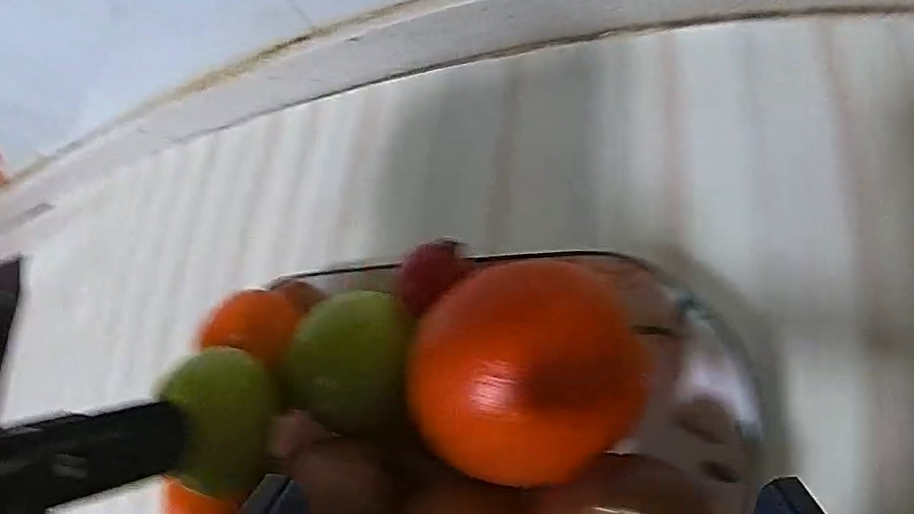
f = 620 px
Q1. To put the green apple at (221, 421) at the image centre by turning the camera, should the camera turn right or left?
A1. left

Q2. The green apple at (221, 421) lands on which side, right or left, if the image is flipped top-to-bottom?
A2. left

